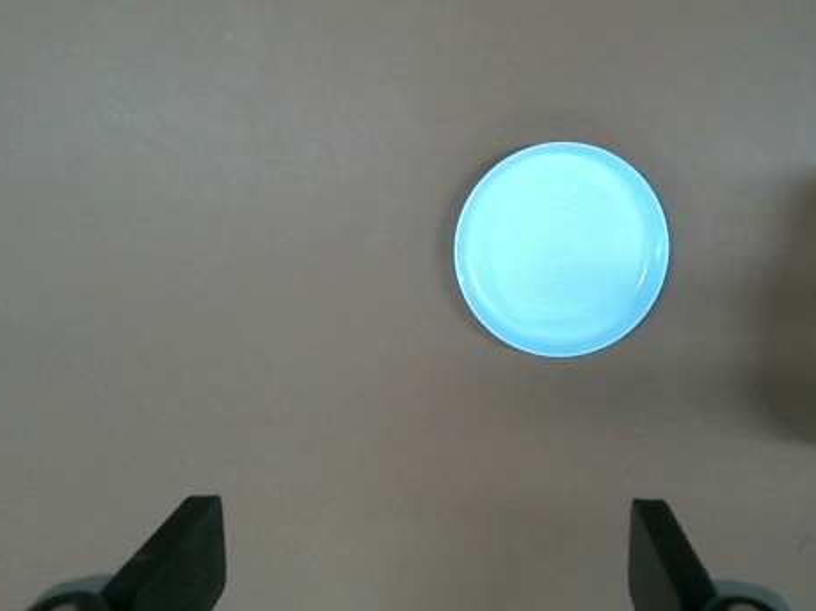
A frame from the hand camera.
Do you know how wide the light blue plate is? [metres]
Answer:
about 0.187 metres
